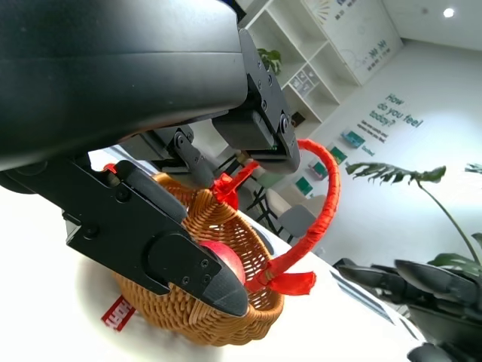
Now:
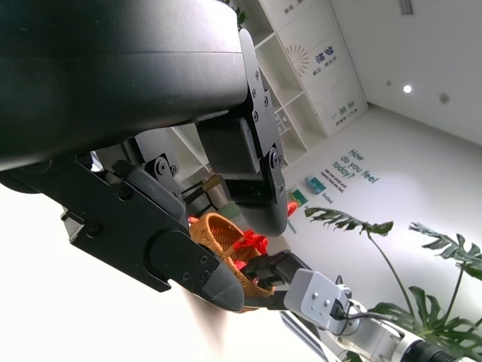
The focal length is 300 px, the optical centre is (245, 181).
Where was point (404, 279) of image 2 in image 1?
[465, 226]
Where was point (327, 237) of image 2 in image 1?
[374, 192]
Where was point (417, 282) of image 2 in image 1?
[479, 228]
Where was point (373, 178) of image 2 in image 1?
[417, 121]
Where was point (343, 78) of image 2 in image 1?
[370, 17]
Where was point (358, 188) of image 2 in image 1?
[401, 135]
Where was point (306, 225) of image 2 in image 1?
[349, 182]
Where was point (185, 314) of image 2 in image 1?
hidden
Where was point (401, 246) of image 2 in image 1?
[457, 191]
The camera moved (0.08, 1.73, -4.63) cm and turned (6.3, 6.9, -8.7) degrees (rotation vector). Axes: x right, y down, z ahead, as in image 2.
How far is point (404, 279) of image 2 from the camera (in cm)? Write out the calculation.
Same point in image 1: (465, 226)
Lens distortion: small
With the camera's turn undone = (465, 226) rotated by (-6.3, -6.9, 8.7) degrees = (408, 285)
Disparity in y = 285 - 279 = 6 px, too small to triangulate
Depth by eye ≈ 259.4 cm
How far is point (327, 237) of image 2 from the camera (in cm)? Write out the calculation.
Same point in image 1: (374, 192)
Lens distortion: small
With the camera's turn undone = (374, 192) rotated by (-6.3, -6.9, 8.7) degrees = (329, 240)
Disparity in y = 240 - 237 = 3 px, too small to triangulate
Depth by eye ≈ 325.0 cm
